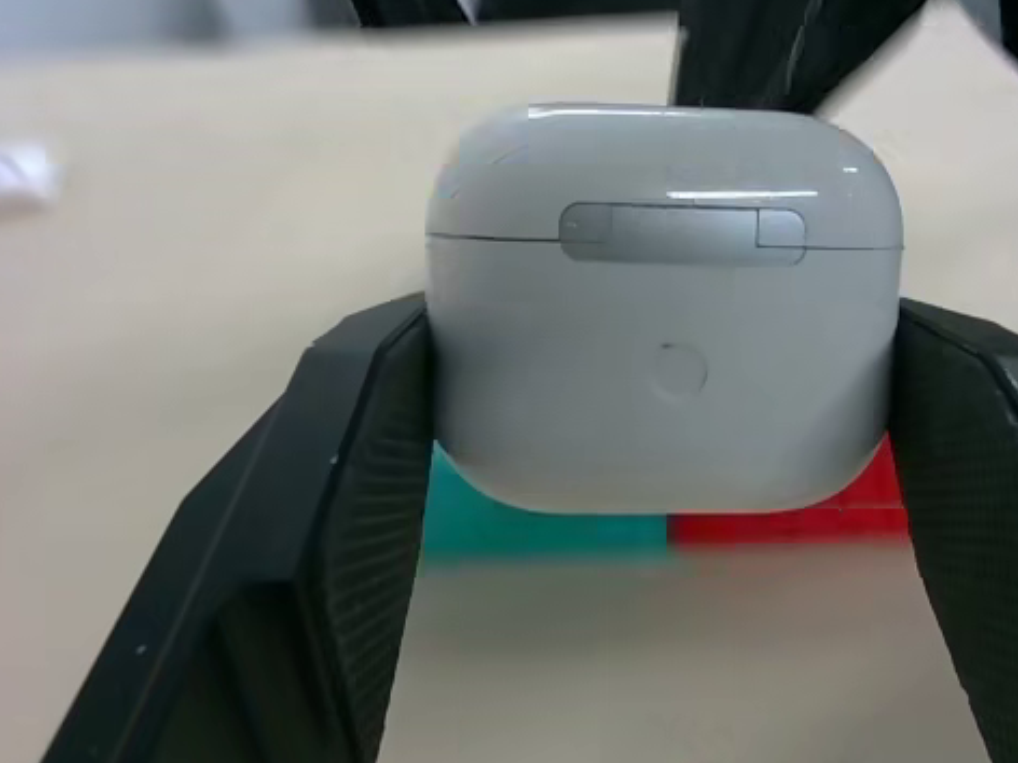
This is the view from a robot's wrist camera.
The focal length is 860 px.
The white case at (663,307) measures 5.1 cm across.
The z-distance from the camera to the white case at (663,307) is 9.0 cm.
